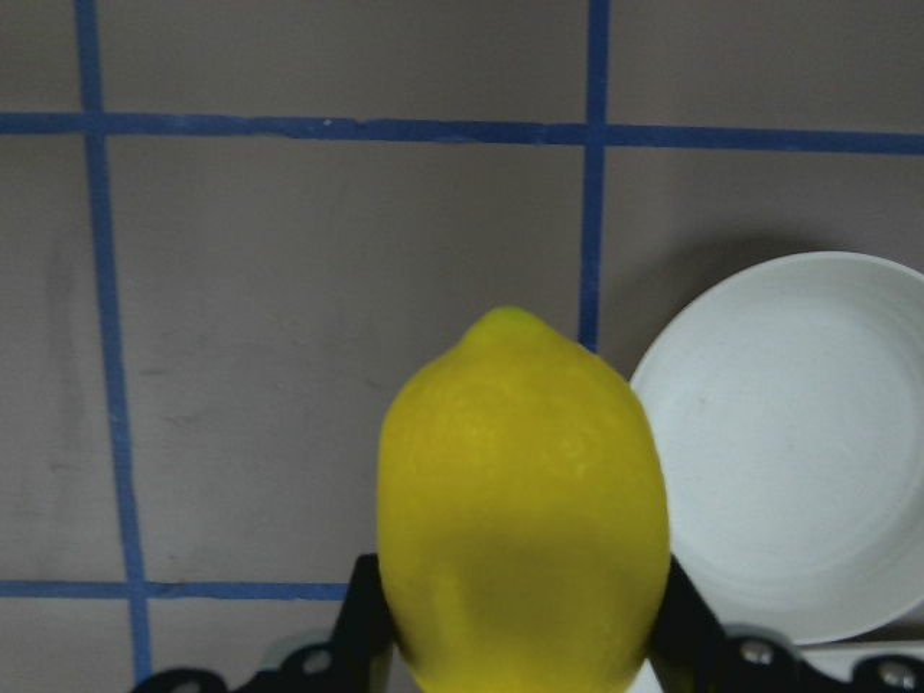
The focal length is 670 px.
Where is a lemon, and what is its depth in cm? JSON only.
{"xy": [524, 555], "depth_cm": 12.3}
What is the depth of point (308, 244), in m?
0.325
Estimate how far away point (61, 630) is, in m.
0.363
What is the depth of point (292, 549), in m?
0.356
